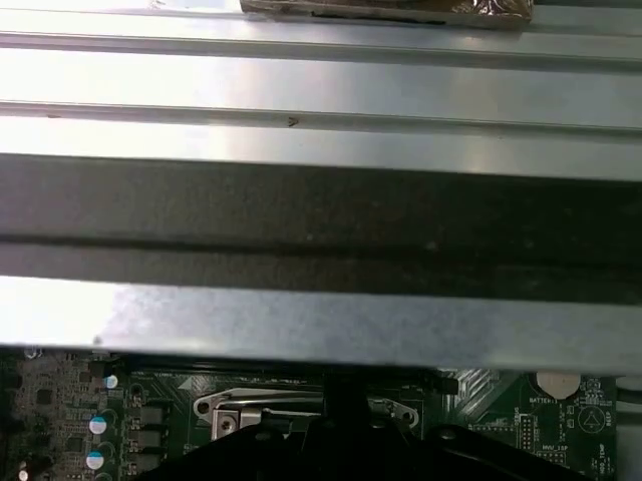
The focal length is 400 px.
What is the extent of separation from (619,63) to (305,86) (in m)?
0.176

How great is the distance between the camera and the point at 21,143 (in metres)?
0.218

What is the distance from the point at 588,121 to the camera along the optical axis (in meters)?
0.218

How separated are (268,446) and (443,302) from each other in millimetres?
83

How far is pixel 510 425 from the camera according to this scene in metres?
0.181

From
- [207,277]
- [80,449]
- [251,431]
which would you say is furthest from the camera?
[80,449]

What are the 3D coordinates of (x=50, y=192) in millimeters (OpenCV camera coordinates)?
(-25, -5, 37)

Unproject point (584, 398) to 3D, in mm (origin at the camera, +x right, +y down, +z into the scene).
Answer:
(123, 71, 182)

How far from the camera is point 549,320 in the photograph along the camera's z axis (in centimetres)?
3.8

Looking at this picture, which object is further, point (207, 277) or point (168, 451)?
point (168, 451)

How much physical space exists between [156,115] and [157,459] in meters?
0.174

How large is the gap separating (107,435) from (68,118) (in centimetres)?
16.8

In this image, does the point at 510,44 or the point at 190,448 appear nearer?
the point at 190,448

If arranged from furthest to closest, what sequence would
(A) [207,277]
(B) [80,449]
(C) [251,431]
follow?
(B) [80,449] → (C) [251,431] → (A) [207,277]

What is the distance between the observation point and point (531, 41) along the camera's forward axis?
0.221 meters

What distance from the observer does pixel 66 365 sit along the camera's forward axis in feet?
0.603

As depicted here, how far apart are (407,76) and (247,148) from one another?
0.322ft

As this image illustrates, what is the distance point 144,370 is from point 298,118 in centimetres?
15.1

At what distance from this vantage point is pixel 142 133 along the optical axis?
0.721ft

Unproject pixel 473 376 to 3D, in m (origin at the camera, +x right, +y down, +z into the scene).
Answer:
(0.072, 0.061, 0.183)

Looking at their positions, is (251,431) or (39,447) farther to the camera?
(39,447)

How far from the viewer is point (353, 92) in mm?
221

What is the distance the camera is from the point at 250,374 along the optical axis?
18.3 cm
